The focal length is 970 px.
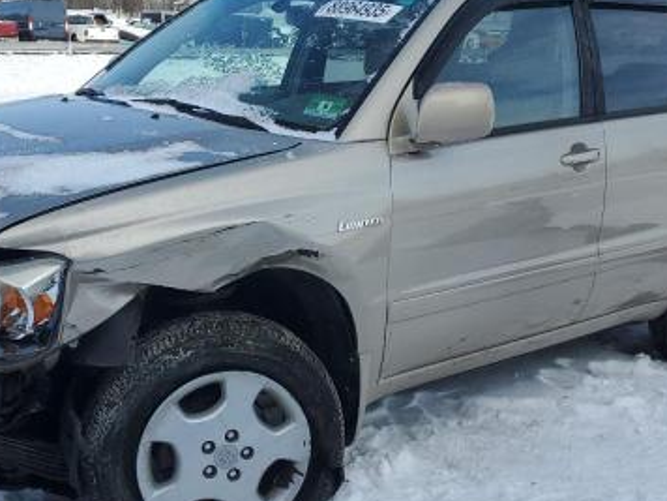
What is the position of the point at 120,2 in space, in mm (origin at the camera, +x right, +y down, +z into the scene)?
(-17036, -19813, 76536)

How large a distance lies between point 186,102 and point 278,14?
58 centimetres

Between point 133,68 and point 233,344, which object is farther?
point 133,68

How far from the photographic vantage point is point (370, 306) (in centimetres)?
312

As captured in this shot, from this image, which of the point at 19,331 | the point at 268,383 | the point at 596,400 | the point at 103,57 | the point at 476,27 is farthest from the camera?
the point at 103,57

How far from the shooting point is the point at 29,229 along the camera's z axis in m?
2.42

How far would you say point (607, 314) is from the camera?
13.8 feet

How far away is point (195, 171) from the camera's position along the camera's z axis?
275 cm

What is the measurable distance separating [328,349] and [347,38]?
43.8 inches

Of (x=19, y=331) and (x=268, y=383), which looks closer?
(x=19, y=331)

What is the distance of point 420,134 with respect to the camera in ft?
10.2

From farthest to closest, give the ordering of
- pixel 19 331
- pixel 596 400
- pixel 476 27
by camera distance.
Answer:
pixel 596 400 → pixel 476 27 → pixel 19 331

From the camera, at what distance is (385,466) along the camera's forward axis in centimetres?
346

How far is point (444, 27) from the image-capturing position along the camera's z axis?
3.34 metres

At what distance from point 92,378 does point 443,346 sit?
129 cm

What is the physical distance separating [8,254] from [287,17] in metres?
1.73

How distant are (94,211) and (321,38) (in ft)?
4.37

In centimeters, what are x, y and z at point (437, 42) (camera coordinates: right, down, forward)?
(35, -70, 330)

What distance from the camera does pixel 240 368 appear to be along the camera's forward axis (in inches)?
111

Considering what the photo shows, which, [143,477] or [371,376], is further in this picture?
[371,376]

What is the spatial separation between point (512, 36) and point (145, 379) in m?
1.91

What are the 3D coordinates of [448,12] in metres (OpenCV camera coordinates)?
(0.39, -0.82, 3.36)

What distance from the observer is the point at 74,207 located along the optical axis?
2.50 m
